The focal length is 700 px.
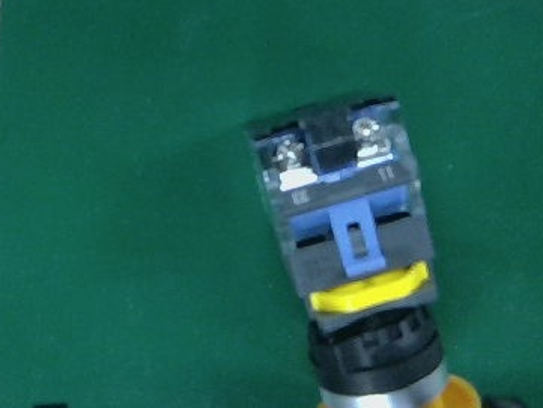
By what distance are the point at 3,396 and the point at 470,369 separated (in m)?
0.116

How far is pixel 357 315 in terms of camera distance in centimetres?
14.8

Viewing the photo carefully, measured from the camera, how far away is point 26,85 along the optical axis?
0.509ft

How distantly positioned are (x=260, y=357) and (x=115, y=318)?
37mm

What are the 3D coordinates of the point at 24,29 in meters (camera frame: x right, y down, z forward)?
(-0.055, -0.039, 0.152)

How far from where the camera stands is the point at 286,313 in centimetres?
17.5

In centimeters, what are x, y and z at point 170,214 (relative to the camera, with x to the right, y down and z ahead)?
(-2.4, 0.3, 16.6)

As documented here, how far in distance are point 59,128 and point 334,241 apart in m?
0.068

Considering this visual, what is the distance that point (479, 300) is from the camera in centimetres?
17.8

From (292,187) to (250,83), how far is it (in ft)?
0.095

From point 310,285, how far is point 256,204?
0.029 metres

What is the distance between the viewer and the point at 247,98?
162mm

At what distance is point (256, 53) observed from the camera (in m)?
0.160

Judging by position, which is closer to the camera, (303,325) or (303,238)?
(303,238)

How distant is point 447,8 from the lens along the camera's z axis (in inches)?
6.37

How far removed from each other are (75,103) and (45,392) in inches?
2.83

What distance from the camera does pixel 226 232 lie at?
0.169 metres

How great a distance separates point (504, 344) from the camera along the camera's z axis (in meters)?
0.181

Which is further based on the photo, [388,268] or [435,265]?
[435,265]

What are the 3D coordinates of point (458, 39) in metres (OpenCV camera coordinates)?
(0.043, -0.038, 0.164)
